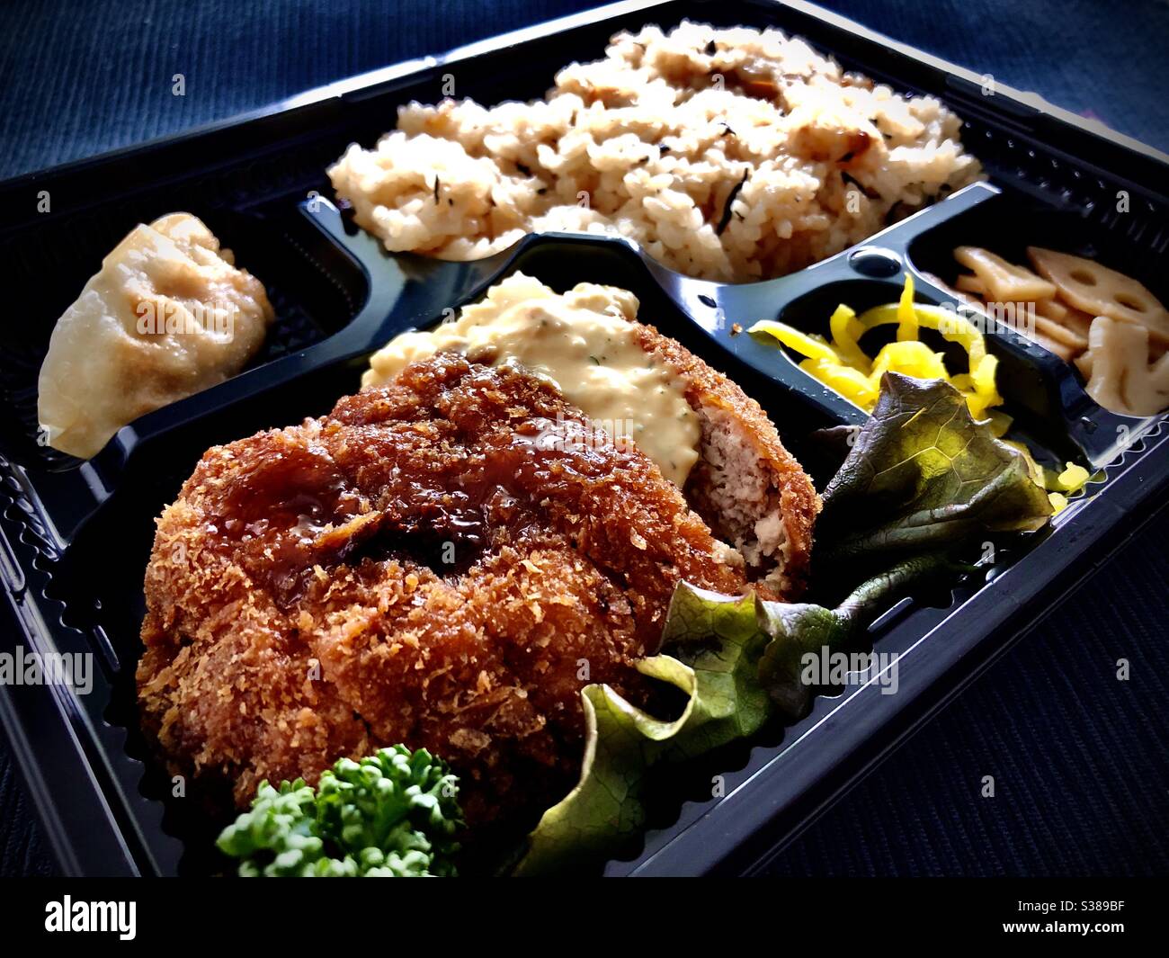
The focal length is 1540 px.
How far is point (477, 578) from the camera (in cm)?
23.9
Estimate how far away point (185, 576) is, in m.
0.241
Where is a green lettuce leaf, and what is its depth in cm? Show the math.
Pixel: (764, 645)
Edge pixels: (517, 869), (989, 434)
Size in the image = √((989 - 517)² + (869 - 434)²) = 642 px
Actual size ≈ 10.1 cm
Distance = focal length × actual size / size in the image = 1540 × 10.1 / 642 = 24.2 cm
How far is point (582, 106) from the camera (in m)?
0.367
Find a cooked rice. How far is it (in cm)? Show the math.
Pixel: (665, 158)
Edge pixels: (334, 177), (959, 144)
Size in the image = √((959 - 334)² + (177 - 144)²) = 626 px
Actual size ≈ 14.4 cm
Distance = focal length × actual size / size in the image = 1540 × 14.4 / 626 = 35.4 cm
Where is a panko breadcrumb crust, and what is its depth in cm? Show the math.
Pixel: (381, 596)
Edge pixels: (143, 658), (700, 522)
Size in the image = √((700 - 143)² + (658 - 522)²) = 573 px
Actual size ≈ 8.9 cm
Distance = focal length × actual size / size in the image = 1540 × 8.9 / 573 = 23.9 cm
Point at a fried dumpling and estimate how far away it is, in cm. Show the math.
Pixel: (147, 332)
Edge pixels: (42, 433), (232, 255)
Size in the image = √((232 - 42)² + (433 - 255)²) = 260 px
Actual size ≈ 5.1 cm
Distance = focal length × actual size / size in the image = 1540 × 5.1 / 260 = 30.2 cm
